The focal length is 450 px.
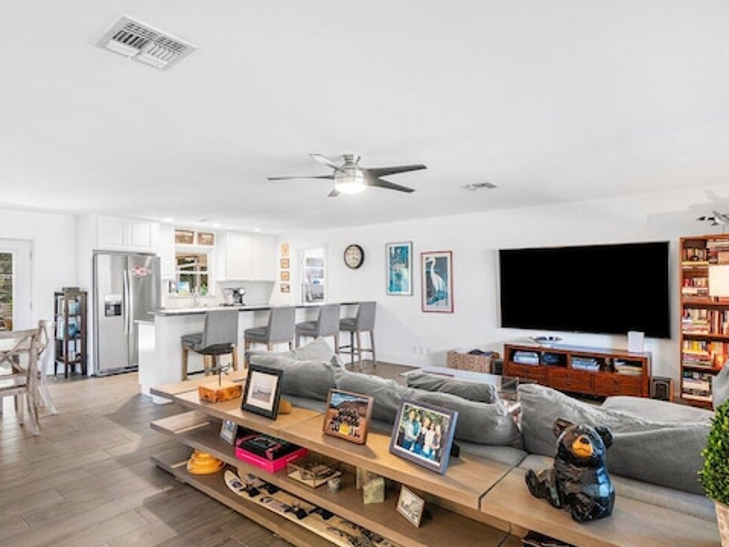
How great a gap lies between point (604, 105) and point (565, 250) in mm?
3200

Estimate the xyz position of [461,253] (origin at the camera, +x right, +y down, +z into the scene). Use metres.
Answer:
(1.40, -0.28, 6.43)

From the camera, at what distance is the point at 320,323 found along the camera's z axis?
587cm

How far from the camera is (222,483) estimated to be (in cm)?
271

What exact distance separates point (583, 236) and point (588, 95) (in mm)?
3388

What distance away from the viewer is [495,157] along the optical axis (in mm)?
3533

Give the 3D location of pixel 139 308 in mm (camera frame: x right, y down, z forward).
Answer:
(-3337, 523, 6570)

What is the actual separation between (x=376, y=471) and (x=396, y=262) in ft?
17.9

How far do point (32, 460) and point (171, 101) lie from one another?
9.32ft

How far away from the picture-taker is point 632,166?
12.5 ft

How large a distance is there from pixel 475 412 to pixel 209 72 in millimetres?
1974

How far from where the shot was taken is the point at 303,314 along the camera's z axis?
6405mm

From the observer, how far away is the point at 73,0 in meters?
1.56

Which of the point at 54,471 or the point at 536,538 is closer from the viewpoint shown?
the point at 536,538

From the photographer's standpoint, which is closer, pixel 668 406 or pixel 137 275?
pixel 668 406

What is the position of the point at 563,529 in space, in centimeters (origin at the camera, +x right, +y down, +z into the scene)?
(60, 77, 132)

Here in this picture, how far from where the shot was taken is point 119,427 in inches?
157

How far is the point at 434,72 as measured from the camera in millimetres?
2127

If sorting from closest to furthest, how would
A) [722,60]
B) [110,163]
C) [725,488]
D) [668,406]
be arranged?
[725,488], [722,60], [668,406], [110,163]

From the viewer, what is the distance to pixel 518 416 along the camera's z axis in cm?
223

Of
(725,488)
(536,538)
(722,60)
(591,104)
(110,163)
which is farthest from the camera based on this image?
(110,163)

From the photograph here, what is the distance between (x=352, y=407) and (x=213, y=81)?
173 cm

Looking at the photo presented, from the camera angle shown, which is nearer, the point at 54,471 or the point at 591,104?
the point at 591,104
